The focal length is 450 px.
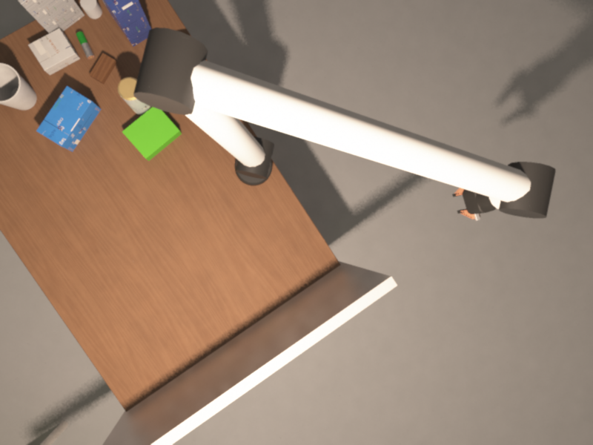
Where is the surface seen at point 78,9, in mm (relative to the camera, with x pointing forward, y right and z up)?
(1096, -533, 520)

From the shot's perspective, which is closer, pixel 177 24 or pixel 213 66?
pixel 213 66

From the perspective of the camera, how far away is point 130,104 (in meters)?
1.049

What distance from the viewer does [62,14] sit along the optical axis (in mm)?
1073

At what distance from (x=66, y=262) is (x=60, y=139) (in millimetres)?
301

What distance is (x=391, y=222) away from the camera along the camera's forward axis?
1844mm

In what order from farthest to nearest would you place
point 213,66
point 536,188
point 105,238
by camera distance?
point 105,238 > point 536,188 > point 213,66

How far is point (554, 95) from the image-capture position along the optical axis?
6.378 ft

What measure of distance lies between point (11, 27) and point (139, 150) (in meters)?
1.057

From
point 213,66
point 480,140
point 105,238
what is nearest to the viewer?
point 213,66

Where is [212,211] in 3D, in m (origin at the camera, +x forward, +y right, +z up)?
(1.159, -0.217, 0.030)

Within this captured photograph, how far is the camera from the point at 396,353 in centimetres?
183.4

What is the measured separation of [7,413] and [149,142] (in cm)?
126.6

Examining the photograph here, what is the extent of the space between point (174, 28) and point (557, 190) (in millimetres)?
1677

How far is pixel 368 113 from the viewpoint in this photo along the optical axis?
1844 mm

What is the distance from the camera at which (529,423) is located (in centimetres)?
189.5

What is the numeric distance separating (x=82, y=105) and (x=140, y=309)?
512mm

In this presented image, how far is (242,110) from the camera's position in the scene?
572 millimetres

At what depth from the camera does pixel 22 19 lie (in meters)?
1.692

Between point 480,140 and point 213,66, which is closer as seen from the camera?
point 213,66

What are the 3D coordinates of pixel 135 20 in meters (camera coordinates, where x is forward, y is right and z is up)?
(1.045, -0.375, 0.470)

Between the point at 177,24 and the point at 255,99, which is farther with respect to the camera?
the point at 177,24

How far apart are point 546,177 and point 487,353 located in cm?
137.0
